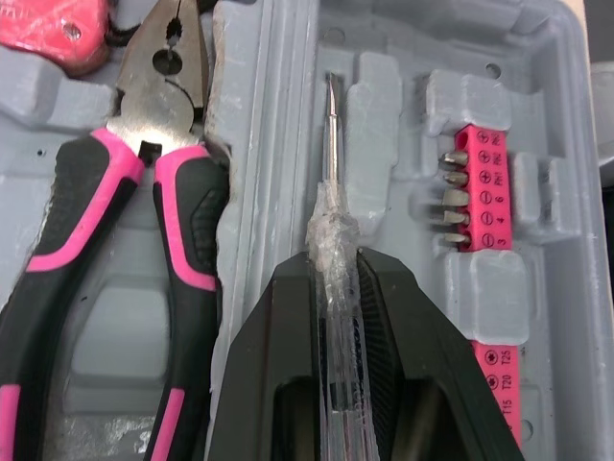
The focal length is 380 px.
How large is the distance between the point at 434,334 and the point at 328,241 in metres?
0.040

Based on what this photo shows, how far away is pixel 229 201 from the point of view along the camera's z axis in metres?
0.114

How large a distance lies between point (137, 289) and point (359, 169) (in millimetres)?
77

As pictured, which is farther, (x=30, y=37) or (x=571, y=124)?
(x=571, y=124)

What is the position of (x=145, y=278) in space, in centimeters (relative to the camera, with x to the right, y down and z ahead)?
(-4.8, 1.4, 11.1)

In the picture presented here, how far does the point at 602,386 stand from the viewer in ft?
0.393

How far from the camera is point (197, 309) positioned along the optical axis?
10.6 centimetres

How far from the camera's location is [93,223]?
0.103 meters

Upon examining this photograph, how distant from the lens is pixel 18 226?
10.6 cm

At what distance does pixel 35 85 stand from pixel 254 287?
0.306ft

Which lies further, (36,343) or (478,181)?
(478,181)

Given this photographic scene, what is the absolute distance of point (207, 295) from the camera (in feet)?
0.352

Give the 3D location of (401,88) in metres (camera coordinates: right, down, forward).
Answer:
(0.033, -0.050, 0.132)

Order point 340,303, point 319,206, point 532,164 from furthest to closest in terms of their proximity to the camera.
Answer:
point 532,164 → point 319,206 → point 340,303

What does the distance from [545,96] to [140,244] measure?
0.544 ft

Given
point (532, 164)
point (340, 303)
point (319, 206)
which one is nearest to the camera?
point (340, 303)

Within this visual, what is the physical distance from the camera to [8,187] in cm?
10.9

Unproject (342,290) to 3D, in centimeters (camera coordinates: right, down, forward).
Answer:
(0.9, 1.5, 9.0)

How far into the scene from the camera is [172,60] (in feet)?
0.405

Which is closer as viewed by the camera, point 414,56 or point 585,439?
point 585,439

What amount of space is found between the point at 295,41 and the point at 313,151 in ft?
0.125

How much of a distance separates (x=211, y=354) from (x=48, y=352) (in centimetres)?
4.3

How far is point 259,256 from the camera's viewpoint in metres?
0.106
